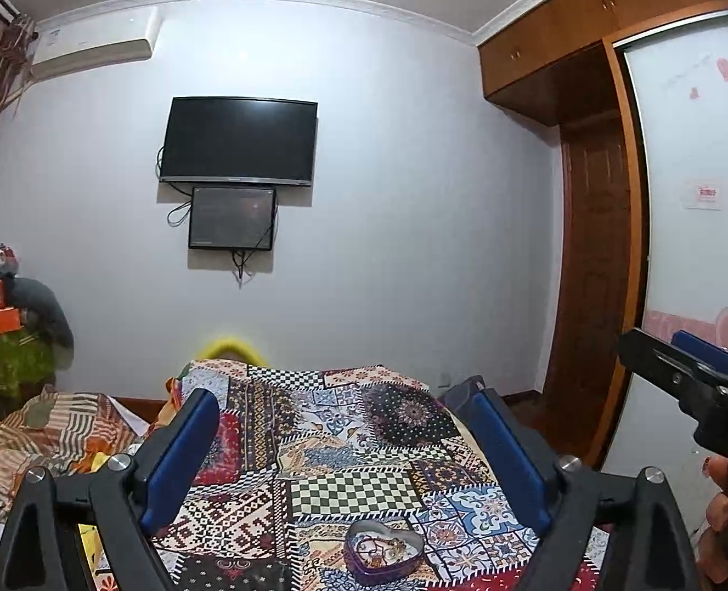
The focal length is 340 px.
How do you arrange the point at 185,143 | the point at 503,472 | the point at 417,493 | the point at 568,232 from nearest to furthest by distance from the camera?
the point at 503,472 < the point at 417,493 < the point at 185,143 < the point at 568,232

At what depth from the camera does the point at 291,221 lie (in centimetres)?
156.7

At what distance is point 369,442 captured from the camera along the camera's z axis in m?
0.79

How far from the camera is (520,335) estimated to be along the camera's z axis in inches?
83.73

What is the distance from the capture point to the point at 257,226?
1456mm

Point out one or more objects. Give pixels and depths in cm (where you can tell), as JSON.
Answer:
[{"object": "TV", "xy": [238, 140], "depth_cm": 136.5}, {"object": "wooden door", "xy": [591, 277], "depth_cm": 178.4}, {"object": "wardrobe panel", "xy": [701, 249]}, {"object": "patchwork bedspread", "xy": [344, 441]}, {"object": "purple heart-shaped tin", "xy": [381, 551], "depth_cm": 32.6}]

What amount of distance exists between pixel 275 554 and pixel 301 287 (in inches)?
53.95

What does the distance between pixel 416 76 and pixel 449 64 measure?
0.30 m

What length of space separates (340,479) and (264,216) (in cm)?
124.4

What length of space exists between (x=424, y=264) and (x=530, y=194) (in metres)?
0.96

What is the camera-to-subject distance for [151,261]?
1.37 m

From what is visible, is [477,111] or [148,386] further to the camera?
[477,111]

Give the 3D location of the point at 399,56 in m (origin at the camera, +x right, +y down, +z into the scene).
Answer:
(0.225, -1.399, 1.603)

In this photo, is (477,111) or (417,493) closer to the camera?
(417,493)

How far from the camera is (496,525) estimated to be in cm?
40.2

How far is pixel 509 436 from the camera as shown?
0.285 feet

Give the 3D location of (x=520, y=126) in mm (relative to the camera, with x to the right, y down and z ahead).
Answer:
(1091, -1154, 1927)

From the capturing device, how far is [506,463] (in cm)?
8.5
